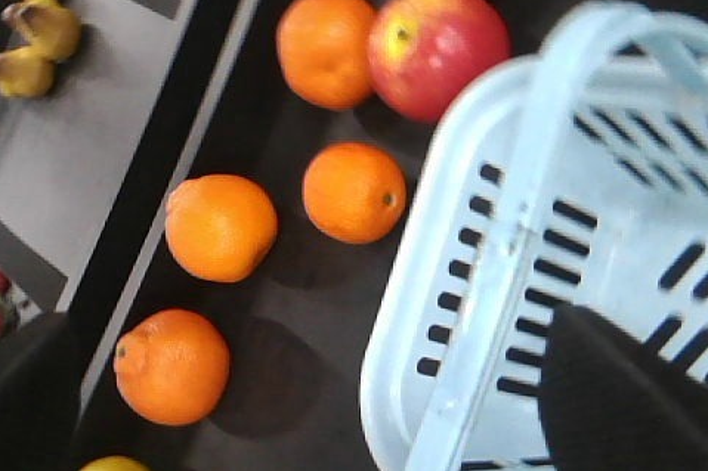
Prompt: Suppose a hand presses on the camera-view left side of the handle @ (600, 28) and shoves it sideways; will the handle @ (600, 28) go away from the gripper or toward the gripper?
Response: away from the gripper

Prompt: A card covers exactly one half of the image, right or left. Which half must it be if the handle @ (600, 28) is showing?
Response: left

